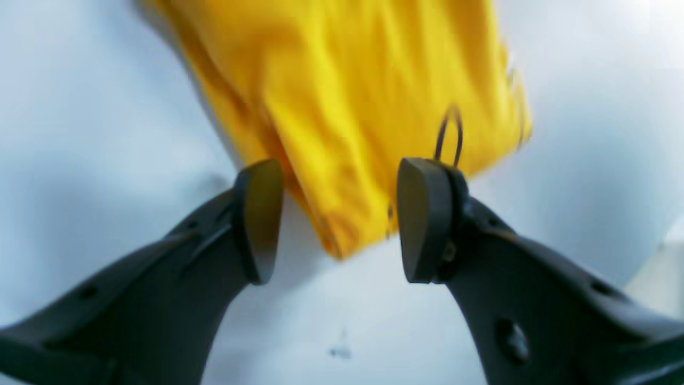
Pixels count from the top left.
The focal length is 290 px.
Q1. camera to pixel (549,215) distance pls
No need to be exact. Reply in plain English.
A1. The depth is 19 cm.

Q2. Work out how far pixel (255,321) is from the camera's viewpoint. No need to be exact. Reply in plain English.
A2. It's 18 cm away.

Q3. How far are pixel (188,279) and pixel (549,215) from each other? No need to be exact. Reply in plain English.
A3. roughly 21 cm

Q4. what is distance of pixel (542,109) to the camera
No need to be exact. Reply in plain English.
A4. 19 cm or so.

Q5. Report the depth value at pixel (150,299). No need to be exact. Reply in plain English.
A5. It's roughly 6 cm from the lens.

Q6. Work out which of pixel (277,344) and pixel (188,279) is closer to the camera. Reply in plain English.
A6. That's pixel (188,279).

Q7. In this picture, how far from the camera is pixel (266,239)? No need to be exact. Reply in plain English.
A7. I'd say 10 cm.

